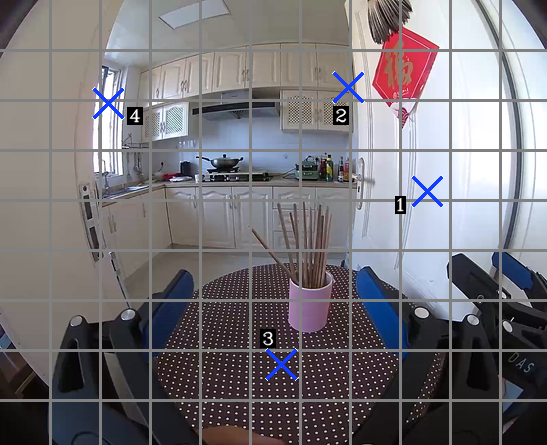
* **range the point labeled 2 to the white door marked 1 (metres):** 1.69
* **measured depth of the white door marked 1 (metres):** 0.52
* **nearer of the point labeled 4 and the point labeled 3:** point labeled 3
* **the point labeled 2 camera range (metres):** 1.73
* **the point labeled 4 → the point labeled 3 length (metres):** 2.60
